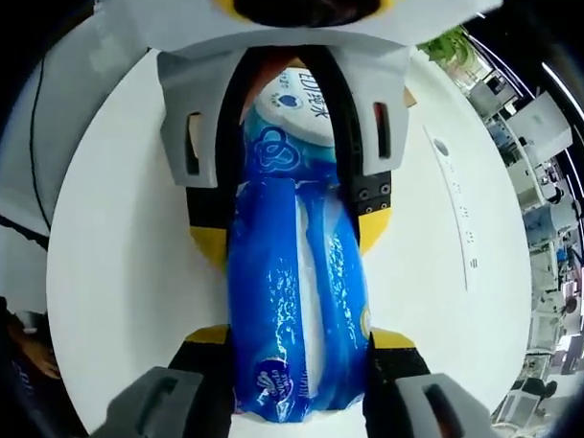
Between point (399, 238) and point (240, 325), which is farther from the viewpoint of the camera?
point (399, 238)

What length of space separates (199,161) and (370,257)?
0.535ft

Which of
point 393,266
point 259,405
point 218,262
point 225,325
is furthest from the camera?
point 393,266

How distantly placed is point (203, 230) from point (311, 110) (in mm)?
109

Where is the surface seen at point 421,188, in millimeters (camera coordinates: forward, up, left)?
(227, 44, -171)

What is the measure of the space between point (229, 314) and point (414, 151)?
0.307 m

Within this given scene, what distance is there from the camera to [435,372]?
0.148 m

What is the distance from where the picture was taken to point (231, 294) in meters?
0.083

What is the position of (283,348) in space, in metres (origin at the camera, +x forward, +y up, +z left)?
(0.066, -0.049, 0.004)

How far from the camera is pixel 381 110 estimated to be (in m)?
0.071

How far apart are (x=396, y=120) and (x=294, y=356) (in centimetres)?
10.5

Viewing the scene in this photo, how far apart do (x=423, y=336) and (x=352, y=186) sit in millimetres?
199

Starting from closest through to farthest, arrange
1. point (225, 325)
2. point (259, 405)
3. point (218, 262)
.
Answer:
point (259, 405) → point (225, 325) → point (218, 262)

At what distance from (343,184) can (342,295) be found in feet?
0.172

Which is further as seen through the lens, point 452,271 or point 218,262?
point 452,271

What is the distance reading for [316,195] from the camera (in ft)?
0.356

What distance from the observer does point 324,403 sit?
0.058 metres

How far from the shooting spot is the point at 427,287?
7.15 inches

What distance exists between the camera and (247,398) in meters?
0.056

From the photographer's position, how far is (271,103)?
0.416 ft

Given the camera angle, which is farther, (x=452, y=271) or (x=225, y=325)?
(x=452, y=271)

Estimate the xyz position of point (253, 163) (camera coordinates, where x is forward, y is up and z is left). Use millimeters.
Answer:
(125, 36, 25)

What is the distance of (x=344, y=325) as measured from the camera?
0.247ft
